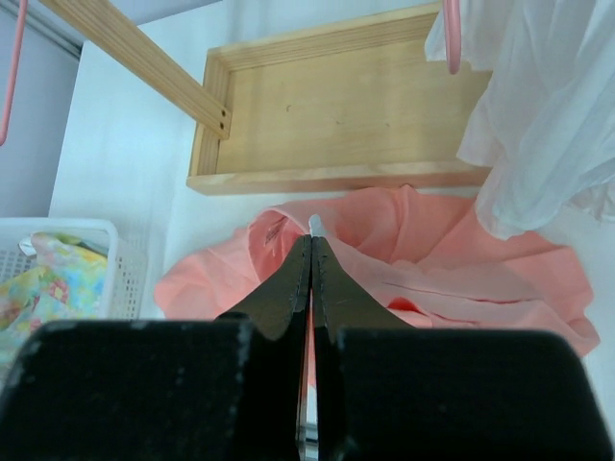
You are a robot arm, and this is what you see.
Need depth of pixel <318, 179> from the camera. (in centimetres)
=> 46.1 centimetres.
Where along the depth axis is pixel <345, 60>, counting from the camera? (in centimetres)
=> 55.3 centimetres.
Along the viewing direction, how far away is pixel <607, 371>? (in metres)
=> 0.381 metres.
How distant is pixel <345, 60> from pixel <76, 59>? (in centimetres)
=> 71.4 centimetres.
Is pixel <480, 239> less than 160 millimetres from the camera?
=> No.
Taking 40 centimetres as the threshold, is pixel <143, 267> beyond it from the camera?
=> Yes.
